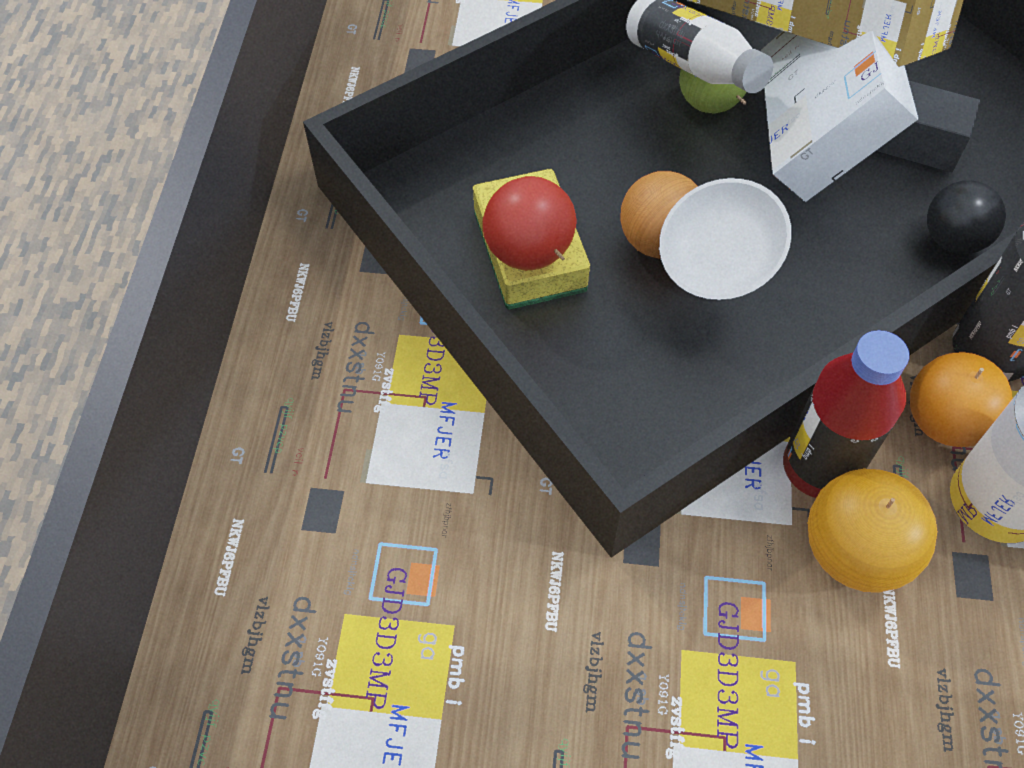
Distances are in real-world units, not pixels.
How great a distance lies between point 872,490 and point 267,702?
1.323 feet

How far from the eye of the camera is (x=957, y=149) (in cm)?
87.9

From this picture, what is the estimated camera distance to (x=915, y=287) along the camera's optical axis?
84.1cm

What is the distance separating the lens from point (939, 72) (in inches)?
37.82

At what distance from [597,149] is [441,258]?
17.2cm

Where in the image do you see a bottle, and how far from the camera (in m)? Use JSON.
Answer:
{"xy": [848, 413], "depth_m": 0.661}

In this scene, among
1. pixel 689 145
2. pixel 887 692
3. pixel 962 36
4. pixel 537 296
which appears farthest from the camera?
pixel 962 36

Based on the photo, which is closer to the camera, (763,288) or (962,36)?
(763,288)

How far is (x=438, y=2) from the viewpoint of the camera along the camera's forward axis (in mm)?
1013

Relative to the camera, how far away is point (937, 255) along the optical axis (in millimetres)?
857

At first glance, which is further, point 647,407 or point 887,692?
point 647,407

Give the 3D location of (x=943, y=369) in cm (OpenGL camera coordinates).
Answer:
(29.6, 1.0, -74.1)

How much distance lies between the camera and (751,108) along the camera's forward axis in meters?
0.939

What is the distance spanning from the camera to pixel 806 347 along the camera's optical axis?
0.813m

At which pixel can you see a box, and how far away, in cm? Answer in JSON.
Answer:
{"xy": [831, 107], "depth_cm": 80.2}

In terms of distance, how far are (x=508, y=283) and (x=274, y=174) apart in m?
0.240

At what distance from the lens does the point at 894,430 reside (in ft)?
2.559

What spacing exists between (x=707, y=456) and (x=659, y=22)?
38.5 cm

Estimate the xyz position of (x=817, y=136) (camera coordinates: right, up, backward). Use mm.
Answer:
(226, 183, -798)
